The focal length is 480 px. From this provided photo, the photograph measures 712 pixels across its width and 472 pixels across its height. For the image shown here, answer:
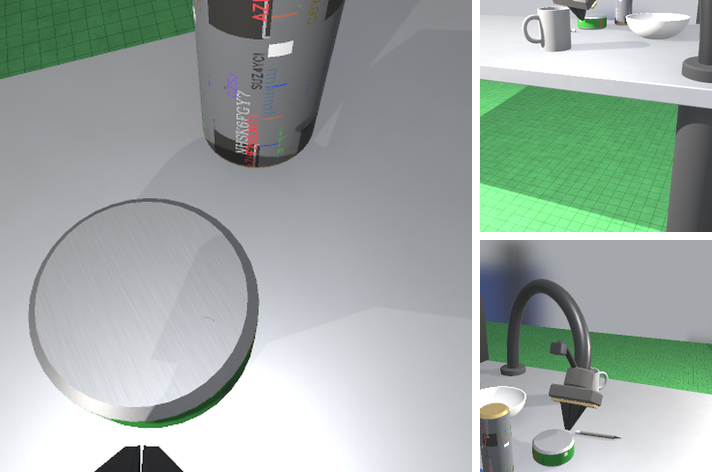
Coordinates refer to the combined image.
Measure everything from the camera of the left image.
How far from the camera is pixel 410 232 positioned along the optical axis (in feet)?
0.716

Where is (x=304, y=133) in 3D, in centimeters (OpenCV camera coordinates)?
(2.9, -4.5, 22.0)

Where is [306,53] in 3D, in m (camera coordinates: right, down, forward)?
(0.023, -0.063, 0.173)

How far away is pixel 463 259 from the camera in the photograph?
8.39 inches

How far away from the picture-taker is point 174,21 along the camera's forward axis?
54.89 inches

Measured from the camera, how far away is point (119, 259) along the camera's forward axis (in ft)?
0.566

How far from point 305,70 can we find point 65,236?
0.108 meters

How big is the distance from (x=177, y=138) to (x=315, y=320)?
0.111 metres

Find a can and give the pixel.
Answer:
(145, 312)

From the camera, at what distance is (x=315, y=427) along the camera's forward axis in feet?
0.597

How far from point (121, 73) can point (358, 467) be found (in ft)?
0.718

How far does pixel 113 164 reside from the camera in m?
0.234

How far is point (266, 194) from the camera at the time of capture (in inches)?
8.91

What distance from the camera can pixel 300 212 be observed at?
0.222 m
